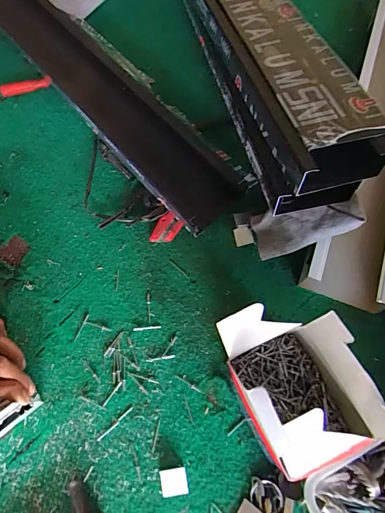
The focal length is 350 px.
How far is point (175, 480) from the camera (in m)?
0.398
